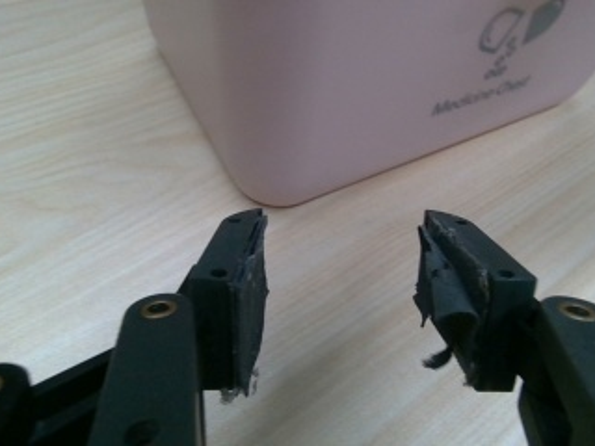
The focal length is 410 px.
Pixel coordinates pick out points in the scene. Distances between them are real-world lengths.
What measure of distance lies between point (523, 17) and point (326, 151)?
0.086m

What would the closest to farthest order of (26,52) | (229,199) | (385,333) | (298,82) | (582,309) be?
1. (582,309)
2. (298,82)
3. (385,333)
4. (229,199)
5. (26,52)

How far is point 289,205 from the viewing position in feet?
0.548

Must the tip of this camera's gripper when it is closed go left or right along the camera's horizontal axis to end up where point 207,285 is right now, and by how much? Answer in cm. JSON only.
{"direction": "left", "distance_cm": 3.0}

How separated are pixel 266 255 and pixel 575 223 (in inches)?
5.40

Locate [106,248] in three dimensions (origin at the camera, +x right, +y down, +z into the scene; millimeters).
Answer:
(-71, 9, 154)

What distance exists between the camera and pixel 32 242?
0.502 feet

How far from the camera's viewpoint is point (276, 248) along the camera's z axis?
15.8cm

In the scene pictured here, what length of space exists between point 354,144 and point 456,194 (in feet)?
0.197

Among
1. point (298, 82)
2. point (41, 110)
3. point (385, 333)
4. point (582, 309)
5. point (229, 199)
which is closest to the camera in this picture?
point (582, 309)

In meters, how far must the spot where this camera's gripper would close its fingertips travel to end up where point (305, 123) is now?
0.044

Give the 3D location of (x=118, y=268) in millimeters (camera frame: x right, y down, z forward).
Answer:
(-65, 17, 149)

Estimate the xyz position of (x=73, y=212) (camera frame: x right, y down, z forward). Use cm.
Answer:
(-8.8, -0.4, 16.2)

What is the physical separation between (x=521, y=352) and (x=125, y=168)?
0.162 metres

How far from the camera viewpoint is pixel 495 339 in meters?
0.075

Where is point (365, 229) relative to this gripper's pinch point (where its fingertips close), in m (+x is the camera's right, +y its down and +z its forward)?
(0.015, -0.005, 0.052)

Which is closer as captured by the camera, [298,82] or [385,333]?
[298,82]

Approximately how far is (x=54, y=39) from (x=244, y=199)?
15.4cm

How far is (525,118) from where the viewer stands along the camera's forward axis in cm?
21.2

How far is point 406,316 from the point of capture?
0.144m

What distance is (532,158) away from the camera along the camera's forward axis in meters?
0.196

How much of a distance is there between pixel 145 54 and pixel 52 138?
0.236 feet

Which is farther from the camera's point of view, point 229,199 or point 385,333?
point 229,199

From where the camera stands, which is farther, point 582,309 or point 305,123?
point 305,123

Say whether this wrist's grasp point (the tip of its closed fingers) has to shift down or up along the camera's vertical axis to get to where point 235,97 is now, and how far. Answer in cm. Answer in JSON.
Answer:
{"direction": "up", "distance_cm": 4.7}

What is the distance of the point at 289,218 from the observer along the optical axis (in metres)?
0.166

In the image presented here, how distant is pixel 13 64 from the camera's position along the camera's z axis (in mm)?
211
